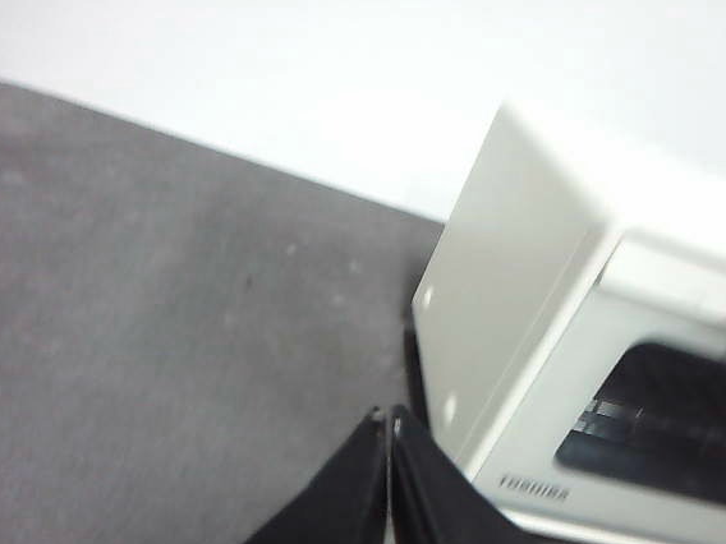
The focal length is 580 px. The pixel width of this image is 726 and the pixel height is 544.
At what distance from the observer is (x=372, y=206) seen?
73.3cm

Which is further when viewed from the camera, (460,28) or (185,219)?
(460,28)

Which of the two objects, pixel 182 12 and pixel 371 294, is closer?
pixel 371 294

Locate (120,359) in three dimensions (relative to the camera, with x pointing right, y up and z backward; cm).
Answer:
(-14.8, -5.4, -36.4)

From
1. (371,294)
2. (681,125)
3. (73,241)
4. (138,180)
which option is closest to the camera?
(73,241)

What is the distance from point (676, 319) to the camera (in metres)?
0.253

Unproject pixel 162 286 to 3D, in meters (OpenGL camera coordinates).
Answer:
(-0.150, -0.011, -0.444)

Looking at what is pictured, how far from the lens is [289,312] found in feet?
1.543

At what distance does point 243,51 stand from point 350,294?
325 millimetres

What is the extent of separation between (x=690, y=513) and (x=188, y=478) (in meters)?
0.287

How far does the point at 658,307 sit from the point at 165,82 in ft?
1.989

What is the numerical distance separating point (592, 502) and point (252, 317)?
0.266 metres

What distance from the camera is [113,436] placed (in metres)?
0.314

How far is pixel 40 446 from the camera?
29.5 centimetres

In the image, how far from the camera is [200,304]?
1.441 feet

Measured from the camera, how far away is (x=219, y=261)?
1.646ft

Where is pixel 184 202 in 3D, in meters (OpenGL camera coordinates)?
(-0.172, 0.067, -0.572)

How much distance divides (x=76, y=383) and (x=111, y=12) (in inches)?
18.73

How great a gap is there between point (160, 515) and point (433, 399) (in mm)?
171

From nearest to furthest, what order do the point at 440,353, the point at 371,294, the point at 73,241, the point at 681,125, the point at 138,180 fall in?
the point at 440,353 → the point at 73,241 → the point at 371,294 → the point at 138,180 → the point at 681,125

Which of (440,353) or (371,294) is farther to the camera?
(371,294)

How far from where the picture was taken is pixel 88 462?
295 millimetres

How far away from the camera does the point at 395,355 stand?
46.5 cm
